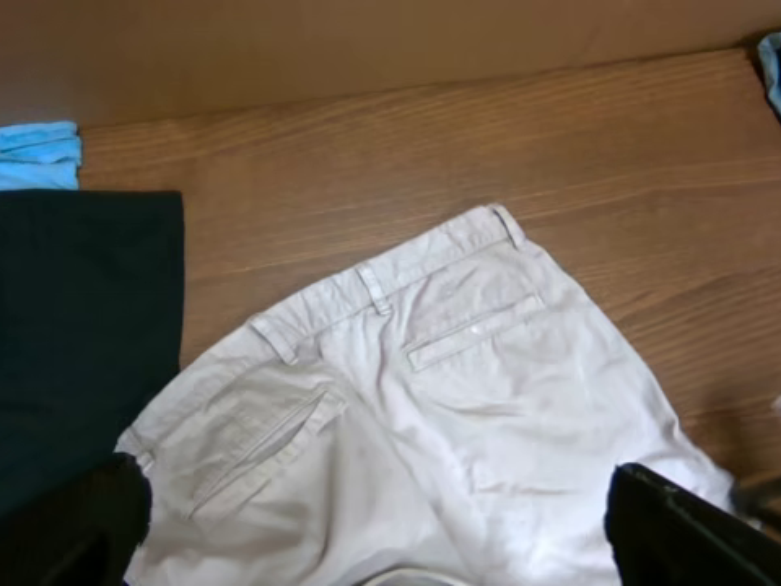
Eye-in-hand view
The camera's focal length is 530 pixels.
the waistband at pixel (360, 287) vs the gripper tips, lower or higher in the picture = Higher.
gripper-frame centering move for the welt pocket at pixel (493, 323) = Right: 4.3 inches; down: 6.7 inches.
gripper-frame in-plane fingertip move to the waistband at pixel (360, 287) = Left: 0.6 inches; down: 5.4 inches.
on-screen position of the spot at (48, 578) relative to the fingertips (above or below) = Below.
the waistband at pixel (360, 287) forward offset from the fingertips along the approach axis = 14.6 inches.
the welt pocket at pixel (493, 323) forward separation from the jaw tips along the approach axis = 14.3 inches.
